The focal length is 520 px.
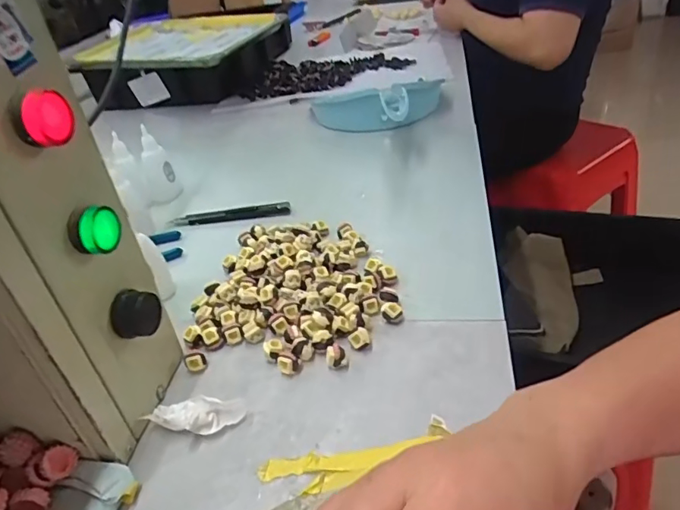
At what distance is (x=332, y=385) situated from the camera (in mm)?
371

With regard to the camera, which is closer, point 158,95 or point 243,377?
point 243,377

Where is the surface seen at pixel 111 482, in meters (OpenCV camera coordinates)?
(-0.136, 0.135, 0.311)

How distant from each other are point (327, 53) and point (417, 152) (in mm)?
566

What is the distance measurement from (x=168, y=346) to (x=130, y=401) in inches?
2.37

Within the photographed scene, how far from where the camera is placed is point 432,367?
1.221 feet

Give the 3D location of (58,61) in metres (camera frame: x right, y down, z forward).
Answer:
(-0.154, -0.105, 0.284)

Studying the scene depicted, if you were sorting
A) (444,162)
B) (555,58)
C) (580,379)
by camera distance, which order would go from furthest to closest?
(555,58) > (444,162) > (580,379)

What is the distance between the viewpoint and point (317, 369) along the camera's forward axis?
0.385 metres

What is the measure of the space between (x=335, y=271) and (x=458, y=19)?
756mm

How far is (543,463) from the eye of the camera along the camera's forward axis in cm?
20.9

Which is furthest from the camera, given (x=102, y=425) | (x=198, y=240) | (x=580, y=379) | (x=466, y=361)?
(x=198, y=240)

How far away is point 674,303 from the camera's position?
33.97 inches

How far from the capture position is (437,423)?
1.087 feet

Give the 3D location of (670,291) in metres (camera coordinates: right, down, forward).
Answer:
(0.542, 0.059, 0.856)

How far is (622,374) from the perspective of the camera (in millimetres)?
286

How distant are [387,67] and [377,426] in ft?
2.511

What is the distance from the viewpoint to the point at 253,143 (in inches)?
34.25

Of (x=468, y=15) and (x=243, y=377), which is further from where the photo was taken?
(x=468, y=15)

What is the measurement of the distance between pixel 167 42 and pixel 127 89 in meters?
0.123

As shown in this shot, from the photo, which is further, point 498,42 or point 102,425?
point 498,42

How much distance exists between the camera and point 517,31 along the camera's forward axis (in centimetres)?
86.0

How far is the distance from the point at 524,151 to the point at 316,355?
987mm
